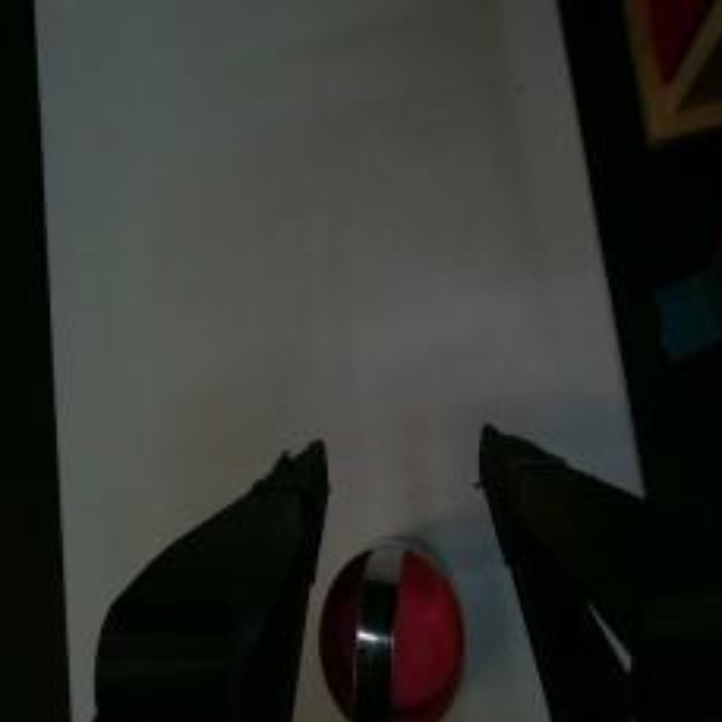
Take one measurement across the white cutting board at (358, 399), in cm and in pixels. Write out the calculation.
True span: about 24.9 cm
Edges: (59, 415), (622, 386)
Span in the image = sqrt((622 - 59)^2 + (415 - 386)^2) = 564 px
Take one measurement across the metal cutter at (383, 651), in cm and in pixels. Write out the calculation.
True span: about 5.2 cm
Edges: (320, 651), (461, 651)
Span in the image = 461 - 320 = 141 px
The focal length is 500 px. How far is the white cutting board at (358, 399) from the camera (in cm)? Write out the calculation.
Depth = focal length * true span / span in the image = 500 * 24.9 / 564 = 22.1 cm
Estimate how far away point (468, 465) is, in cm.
20.1
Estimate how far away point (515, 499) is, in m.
0.119
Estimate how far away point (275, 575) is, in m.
0.094
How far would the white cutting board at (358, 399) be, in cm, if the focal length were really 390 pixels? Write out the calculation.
Depth = focal length * true span / span in the image = 390 * 24.9 / 564 = 17.2 cm
